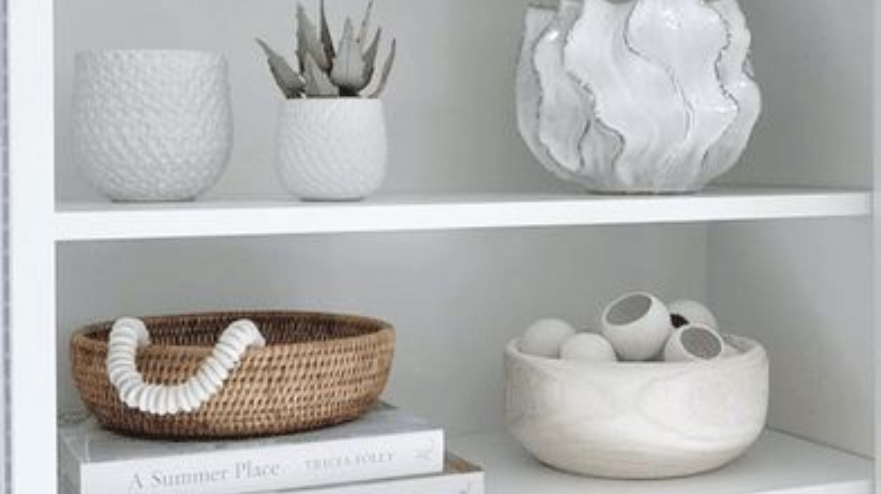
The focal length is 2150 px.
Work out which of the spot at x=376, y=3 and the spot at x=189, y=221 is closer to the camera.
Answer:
spot at x=189, y=221
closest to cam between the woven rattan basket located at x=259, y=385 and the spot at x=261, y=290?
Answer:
woven rattan basket located at x=259, y=385
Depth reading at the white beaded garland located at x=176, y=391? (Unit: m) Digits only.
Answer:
1.56
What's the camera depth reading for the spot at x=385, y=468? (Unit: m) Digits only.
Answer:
1.62
